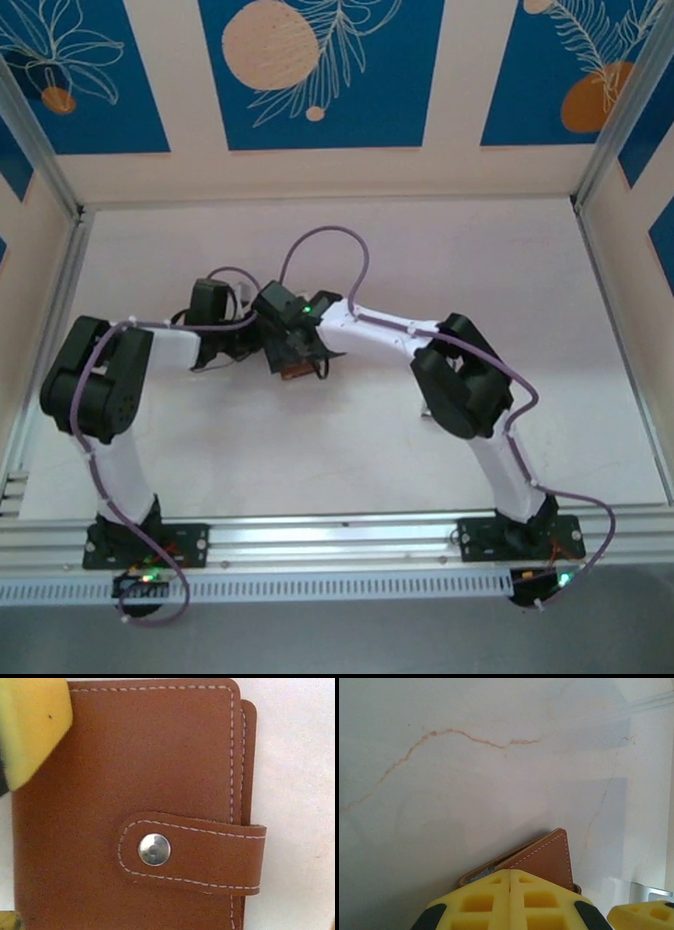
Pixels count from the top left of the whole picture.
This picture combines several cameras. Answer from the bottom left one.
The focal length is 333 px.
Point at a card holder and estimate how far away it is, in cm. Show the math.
Location: (131, 860)
Edges: (14, 848), (264, 843)
Size in the image = √((264 - 14)² + (848 - 843)²) = 250 px
True size ≈ 7.8 cm
Depth = focal length · true size / size in the image = 333 · 7.8 / 250 = 10.4 cm
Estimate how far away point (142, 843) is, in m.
0.100
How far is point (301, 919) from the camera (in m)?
0.121
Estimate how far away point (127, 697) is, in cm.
10.0
